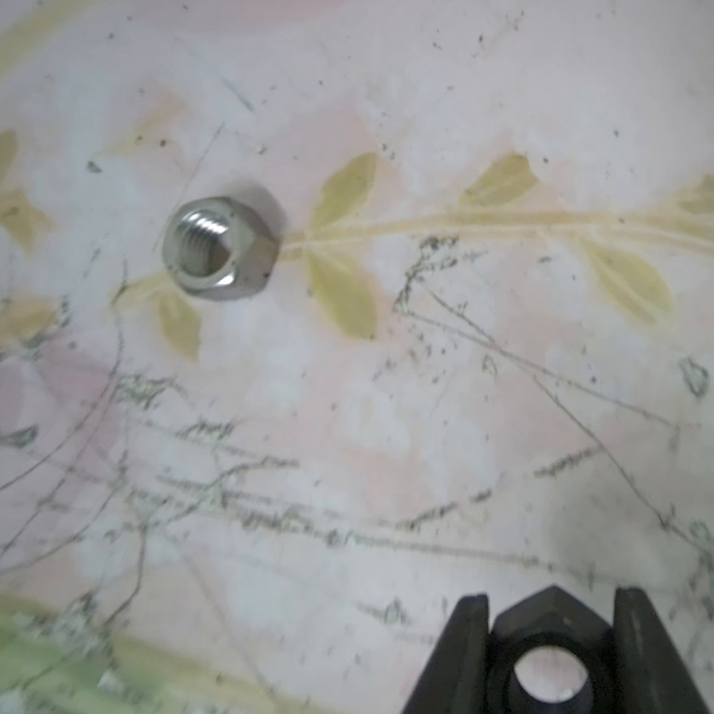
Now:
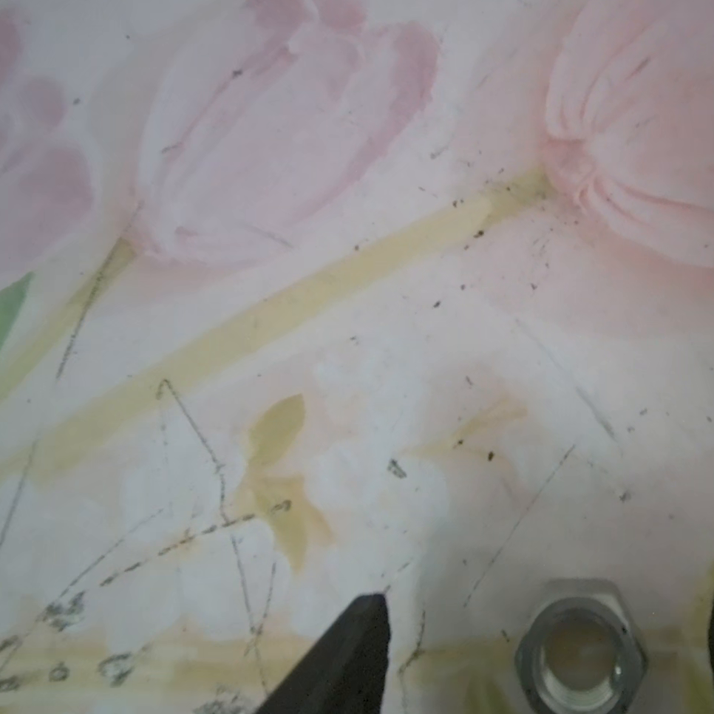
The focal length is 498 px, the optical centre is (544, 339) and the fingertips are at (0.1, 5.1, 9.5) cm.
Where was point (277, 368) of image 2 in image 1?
out of view
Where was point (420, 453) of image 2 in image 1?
[110, 152]
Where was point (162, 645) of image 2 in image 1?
out of view
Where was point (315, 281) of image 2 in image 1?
[10, 36]
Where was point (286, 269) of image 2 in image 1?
out of view
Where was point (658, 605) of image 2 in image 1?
[288, 219]
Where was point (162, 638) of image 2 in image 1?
out of view
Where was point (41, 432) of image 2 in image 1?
out of view
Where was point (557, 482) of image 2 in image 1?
[213, 151]
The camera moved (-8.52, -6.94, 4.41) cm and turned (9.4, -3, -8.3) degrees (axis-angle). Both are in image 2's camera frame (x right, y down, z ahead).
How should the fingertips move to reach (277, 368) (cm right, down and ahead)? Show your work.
Same point in image 1: out of view, so can't triangulate
Depth: about 12.9 cm
Right of the camera = (x - centre x) * depth / focal length = (277 - 544) * 12.9 / 498 = -6.9 cm
Down from the camera = (y - centre y) * depth / focal length = (368 - 339) * 12.9 / 498 = 0.8 cm
From the fingertips = (right, down, depth) - fingertips = (-6.9, 0.8, 12.9) - (0.1, 5.1, 9.5) = (-7.0, -4.3, 3.4) cm
Between the fingers? no
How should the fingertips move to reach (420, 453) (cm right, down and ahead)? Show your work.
Same point in image 1: (110, 152)
Lens distortion: small, but non-square pixels can throw off triangulation
Depth: about 11.8 cm
Right of the camera: about -2.9 cm
Down from the camera: about 2.5 cm
From the fingertips = (right, down, depth) - fingertips = (-2.9, 2.5, 11.8) - (0.1, 5.1, 9.5) = (-3.0, -2.6, 2.3) cm
Between the fingers? no
